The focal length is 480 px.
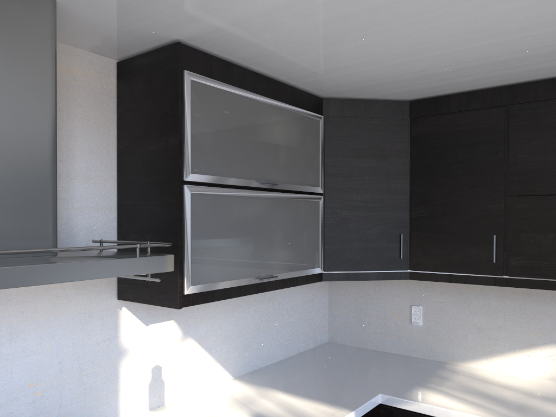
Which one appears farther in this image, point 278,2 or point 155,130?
point 155,130

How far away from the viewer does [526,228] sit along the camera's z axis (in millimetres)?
2117

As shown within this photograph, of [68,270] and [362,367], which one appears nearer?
[68,270]

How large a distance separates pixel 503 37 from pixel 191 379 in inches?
72.3

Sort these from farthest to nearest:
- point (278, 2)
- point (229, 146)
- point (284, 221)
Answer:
1. point (284, 221)
2. point (229, 146)
3. point (278, 2)

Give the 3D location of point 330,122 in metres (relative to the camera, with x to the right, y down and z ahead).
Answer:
(0.26, -0.46, 2.38)

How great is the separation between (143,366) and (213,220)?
27.0 inches

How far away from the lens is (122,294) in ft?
5.97

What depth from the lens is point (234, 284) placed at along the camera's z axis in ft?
6.06

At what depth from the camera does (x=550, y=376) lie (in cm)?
235

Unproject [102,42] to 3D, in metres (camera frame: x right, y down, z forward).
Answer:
(-0.61, -0.60, 1.67)

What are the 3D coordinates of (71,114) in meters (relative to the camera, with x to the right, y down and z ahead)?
(-0.73, -0.36, 1.71)

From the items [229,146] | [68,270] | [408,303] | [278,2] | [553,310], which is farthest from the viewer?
[408,303]

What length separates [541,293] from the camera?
2.37 m

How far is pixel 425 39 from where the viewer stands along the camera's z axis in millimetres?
1650

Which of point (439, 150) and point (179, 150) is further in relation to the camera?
point (439, 150)

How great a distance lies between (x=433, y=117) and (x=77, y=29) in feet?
5.36

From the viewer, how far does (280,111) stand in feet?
6.88

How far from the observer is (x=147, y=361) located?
6.42 feet

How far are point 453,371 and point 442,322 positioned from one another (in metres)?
0.28

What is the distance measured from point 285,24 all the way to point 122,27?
20.6 inches

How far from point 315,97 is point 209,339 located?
1.26 metres

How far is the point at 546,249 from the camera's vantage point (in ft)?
6.79
